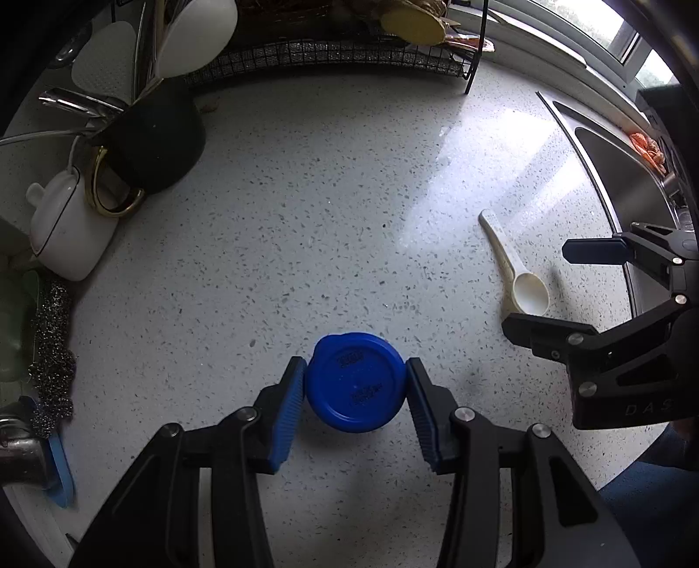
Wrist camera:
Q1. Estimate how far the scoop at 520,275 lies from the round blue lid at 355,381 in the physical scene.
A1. That's roughly 5.1 in.

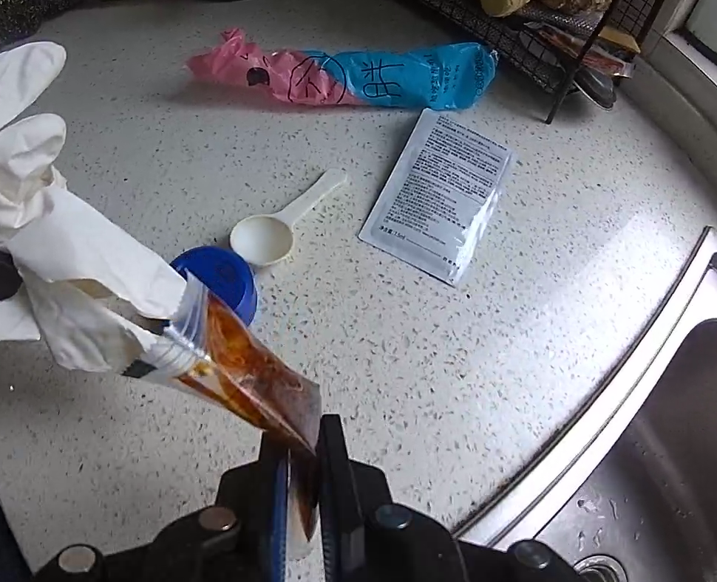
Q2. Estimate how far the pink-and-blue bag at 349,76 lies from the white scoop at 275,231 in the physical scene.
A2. That's roughly 4.5 in.

